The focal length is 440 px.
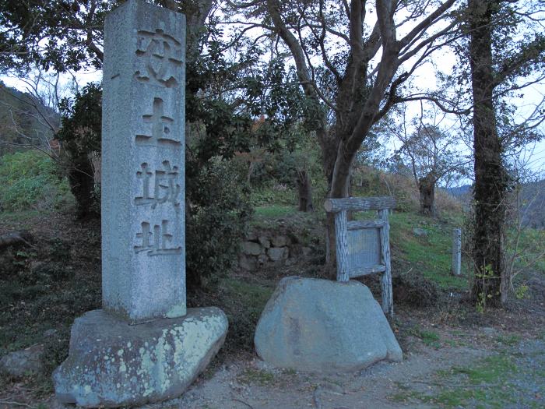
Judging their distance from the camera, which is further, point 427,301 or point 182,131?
point 427,301

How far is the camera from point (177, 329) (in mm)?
4926

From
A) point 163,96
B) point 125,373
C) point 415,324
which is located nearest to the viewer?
point 125,373

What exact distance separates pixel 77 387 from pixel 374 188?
18.8 meters

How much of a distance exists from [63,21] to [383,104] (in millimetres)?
6216

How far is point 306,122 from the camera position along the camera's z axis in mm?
7410

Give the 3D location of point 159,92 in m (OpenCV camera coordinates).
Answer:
(-1.31, -1.31, 5.18)

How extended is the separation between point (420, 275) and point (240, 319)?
506cm

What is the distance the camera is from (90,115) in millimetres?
7777

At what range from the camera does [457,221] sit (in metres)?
17.2

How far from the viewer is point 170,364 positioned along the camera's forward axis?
4.68 m

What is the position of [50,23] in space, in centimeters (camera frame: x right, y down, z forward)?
(-383, -311, 764)

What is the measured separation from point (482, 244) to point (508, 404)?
4.45 metres

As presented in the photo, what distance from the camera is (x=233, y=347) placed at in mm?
5988

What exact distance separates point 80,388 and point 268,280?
691 cm

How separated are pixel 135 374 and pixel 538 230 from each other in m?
8.04

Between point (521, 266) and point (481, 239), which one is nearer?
point (481, 239)

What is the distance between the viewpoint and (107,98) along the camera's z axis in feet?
17.4

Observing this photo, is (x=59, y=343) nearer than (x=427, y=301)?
Yes

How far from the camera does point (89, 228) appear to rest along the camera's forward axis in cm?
994

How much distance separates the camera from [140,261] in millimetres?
4957

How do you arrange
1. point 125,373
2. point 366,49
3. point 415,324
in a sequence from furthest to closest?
1. point 366,49
2. point 415,324
3. point 125,373

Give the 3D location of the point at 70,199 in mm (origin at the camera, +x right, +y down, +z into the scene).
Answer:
(-5893, -159, 12945)
